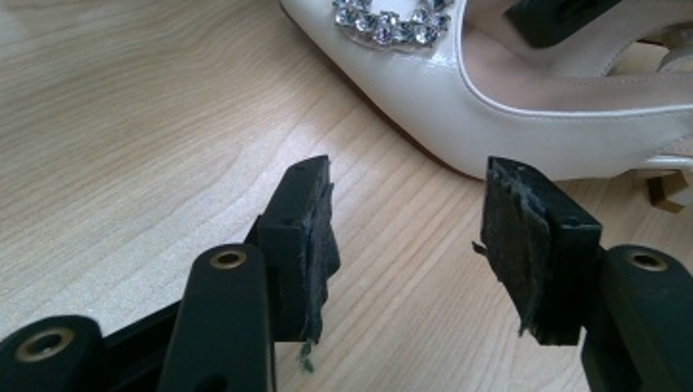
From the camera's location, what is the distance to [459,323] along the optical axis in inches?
5.90

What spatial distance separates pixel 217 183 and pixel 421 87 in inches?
3.12

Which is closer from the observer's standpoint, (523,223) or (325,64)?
(523,223)

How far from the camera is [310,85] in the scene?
0.173m

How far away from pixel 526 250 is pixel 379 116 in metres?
0.106

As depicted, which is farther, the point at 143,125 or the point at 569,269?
the point at 143,125

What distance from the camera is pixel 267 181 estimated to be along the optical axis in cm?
15.2

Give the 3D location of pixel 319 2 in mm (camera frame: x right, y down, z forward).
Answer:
(-10, -71, 151)

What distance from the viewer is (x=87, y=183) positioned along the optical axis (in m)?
0.136

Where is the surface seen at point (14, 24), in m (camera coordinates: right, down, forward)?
(-0.117, -0.061, 0.150)

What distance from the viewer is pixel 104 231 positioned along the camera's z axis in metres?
0.132

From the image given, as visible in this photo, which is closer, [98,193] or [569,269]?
[569,269]

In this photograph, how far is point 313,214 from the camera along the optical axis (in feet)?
0.278

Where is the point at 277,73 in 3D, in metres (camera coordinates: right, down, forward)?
(-0.028, -0.050, 0.170)

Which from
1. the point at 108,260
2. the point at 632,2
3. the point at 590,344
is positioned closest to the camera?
the point at 590,344

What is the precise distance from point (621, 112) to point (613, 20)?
0.161ft

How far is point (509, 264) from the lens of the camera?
0.296ft

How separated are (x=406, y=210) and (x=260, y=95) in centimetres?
7.3

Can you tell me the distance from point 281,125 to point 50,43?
85 millimetres

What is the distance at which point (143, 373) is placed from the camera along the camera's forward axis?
0.065 m

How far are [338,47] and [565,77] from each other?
9.8cm

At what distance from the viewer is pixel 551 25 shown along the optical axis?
6.09 inches

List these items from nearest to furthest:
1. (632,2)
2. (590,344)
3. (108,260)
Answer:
1. (590,344)
2. (108,260)
3. (632,2)
